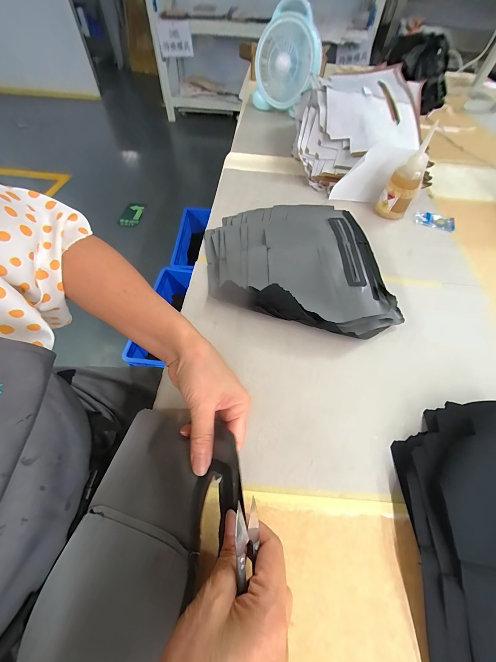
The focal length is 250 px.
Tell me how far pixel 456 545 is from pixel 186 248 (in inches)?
61.50

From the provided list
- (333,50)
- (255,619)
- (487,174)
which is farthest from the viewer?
(333,50)

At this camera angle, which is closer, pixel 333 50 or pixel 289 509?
pixel 289 509

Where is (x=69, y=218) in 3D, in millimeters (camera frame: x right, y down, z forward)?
(-201, -126, 284)

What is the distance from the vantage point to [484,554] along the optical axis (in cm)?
22.6

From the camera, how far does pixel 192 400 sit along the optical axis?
0.232 meters

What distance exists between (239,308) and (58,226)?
23.9cm

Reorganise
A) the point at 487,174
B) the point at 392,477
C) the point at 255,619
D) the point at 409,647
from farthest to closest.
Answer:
the point at 487,174 → the point at 392,477 → the point at 409,647 → the point at 255,619

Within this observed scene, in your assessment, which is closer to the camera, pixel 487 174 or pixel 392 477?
pixel 392 477

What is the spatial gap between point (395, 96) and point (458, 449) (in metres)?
0.815

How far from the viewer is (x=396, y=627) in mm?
220

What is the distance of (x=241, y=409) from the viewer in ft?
0.839

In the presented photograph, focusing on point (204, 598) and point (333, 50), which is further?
point (333, 50)

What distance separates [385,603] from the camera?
22.7 centimetres

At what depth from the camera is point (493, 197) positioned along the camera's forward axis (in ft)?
2.168

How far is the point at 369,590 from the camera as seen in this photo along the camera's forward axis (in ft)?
0.762

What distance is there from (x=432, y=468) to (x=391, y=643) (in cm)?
15.1

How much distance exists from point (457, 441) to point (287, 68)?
1.072 meters

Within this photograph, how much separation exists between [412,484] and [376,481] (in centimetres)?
3.5

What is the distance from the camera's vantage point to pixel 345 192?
596mm

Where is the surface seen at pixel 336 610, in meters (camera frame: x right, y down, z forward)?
(0.079, 0.249, 0.225)

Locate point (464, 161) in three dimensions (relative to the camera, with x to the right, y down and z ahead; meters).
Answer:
(0.609, -0.476, 0.710)

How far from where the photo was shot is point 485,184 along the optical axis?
2.178 ft
